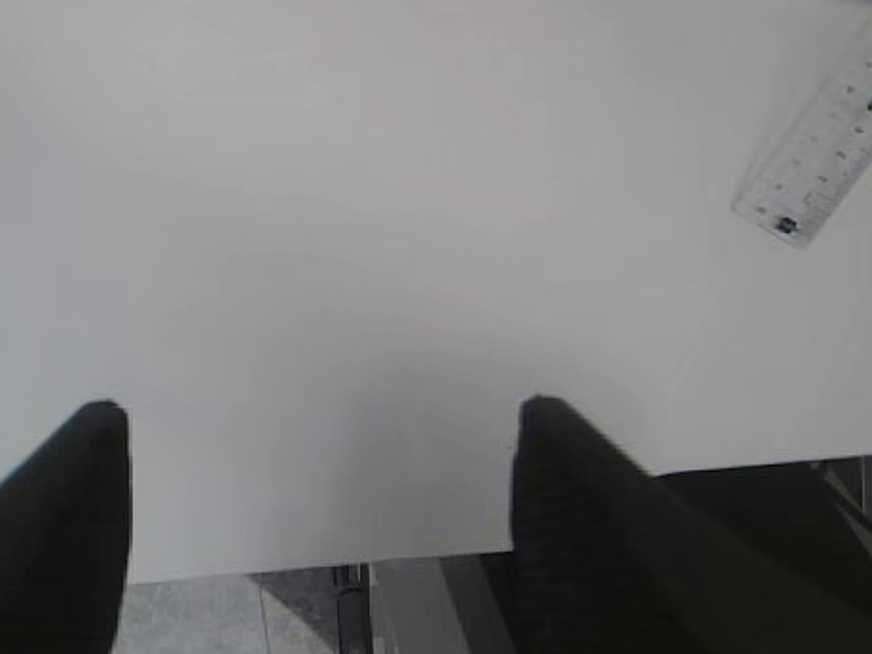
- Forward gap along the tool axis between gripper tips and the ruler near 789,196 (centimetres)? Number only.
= 21.9
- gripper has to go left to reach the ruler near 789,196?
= Nope
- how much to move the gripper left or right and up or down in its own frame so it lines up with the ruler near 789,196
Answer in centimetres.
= right by 17.1 and down by 4.0
